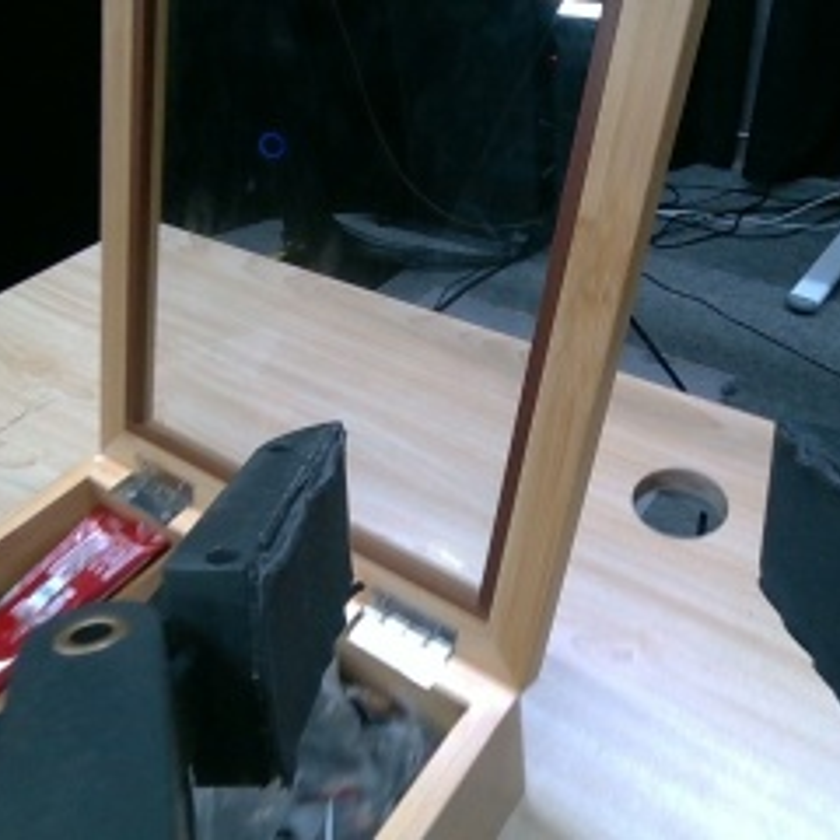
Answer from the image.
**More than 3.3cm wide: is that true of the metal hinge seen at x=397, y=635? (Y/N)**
N

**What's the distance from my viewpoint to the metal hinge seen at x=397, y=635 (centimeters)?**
About 26.7cm

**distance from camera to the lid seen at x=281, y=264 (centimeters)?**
About 28.3cm

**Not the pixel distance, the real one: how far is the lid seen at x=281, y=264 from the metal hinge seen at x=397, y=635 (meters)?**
About 0.142m

